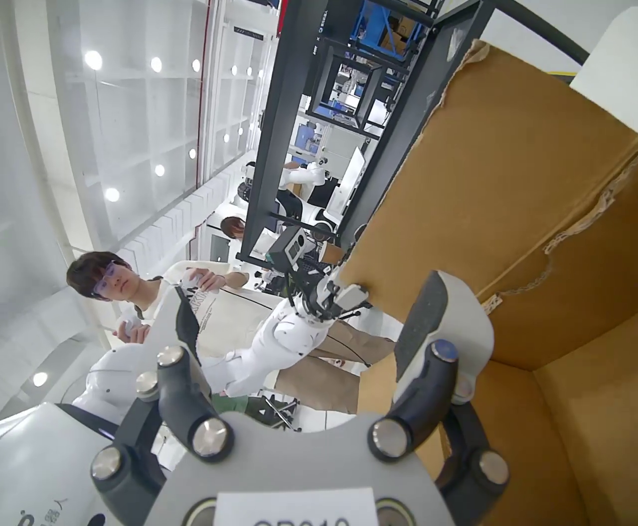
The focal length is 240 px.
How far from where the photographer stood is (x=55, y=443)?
11.74 inches

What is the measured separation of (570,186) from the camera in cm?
16.1

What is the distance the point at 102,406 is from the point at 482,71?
2.126 ft

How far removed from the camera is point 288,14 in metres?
0.409

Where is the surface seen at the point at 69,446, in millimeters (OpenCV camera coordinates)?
(-337, 255, 307)

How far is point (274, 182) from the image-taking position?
0.757 meters

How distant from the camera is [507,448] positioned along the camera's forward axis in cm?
20.9

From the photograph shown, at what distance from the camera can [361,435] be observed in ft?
0.211

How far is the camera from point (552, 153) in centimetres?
15.8

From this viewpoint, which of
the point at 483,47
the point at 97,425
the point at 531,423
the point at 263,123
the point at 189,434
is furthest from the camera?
the point at 263,123

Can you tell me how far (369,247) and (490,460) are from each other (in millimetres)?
215

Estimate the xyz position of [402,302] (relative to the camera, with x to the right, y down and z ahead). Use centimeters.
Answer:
(10.7, 4.9, 28.5)

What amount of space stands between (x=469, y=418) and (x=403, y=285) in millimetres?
202

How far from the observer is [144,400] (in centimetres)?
7.6

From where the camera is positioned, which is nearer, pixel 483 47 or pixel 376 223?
pixel 483 47

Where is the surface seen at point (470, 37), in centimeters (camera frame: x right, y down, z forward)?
(29.0, -41.2, 39.3)

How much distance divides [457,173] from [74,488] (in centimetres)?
56.7

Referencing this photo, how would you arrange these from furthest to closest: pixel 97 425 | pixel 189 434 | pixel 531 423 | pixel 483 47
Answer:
pixel 97 425 → pixel 531 423 → pixel 483 47 → pixel 189 434

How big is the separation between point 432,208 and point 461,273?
7.2cm

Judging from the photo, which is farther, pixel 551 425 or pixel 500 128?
pixel 551 425

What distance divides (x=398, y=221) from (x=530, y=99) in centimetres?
13.2

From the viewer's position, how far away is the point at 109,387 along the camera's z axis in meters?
0.401

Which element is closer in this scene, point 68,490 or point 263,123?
point 68,490
